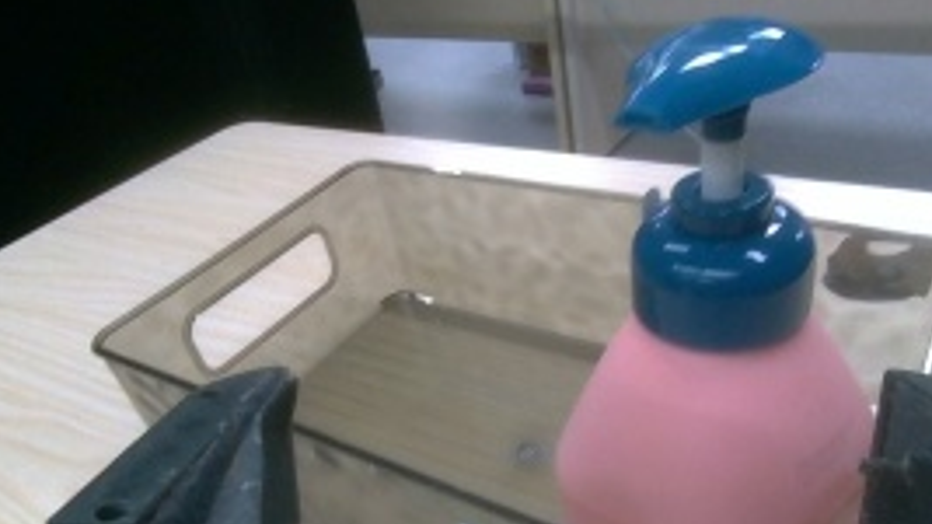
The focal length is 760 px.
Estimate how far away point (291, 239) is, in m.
0.335
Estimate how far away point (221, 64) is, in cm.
133.7
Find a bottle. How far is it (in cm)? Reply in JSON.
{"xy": [713, 448], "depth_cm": 15.7}
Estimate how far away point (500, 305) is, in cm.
37.2
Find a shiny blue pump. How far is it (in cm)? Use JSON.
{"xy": [724, 242], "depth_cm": 14.8}
